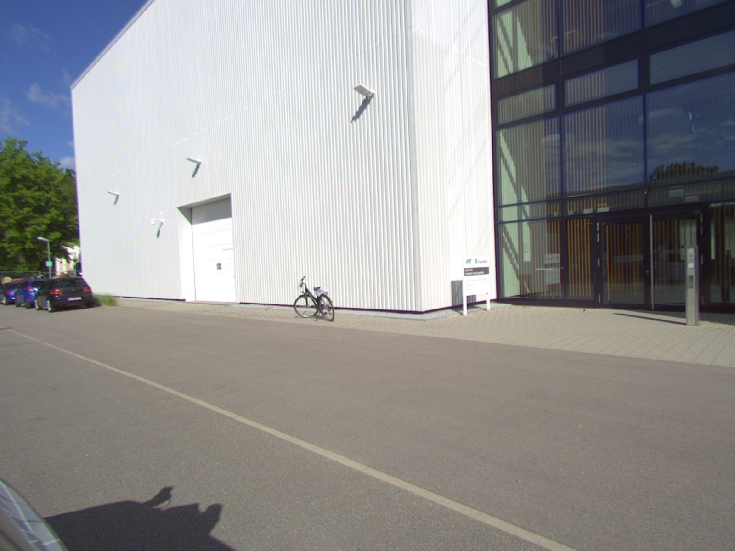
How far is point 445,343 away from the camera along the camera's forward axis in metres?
8.15

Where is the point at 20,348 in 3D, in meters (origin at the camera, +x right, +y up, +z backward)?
(-8.01, -1.65, -10.79)

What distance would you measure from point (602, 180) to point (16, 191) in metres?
50.8

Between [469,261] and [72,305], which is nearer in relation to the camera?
[469,261]

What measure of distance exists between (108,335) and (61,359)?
11.2 ft

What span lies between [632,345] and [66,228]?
5421 cm

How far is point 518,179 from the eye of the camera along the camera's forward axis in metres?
15.6

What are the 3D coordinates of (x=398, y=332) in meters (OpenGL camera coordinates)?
(0.67, -1.17, -9.68)

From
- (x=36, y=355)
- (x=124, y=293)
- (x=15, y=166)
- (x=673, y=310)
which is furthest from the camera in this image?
(x=15, y=166)

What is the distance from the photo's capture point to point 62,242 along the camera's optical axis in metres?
46.8

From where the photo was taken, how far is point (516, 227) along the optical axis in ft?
45.5

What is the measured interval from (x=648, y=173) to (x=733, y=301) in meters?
4.33

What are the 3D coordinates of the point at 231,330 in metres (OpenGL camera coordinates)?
(-3.42, -1.34, -11.63)

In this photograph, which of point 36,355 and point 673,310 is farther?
point 673,310

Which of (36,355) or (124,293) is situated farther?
(124,293)

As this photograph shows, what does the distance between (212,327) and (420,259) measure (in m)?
5.88

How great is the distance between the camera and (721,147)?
411 inches

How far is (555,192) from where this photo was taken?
42.7ft

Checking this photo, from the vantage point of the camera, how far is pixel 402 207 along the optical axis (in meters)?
12.0

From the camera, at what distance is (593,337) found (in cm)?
799

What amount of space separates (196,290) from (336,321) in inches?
493

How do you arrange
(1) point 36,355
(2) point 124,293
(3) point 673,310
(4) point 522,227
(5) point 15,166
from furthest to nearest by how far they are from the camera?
(5) point 15,166, (2) point 124,293, (4) point 522,227, (3) point 673,310, (1) point 36,355

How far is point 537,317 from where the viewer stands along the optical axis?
1079 centimetres
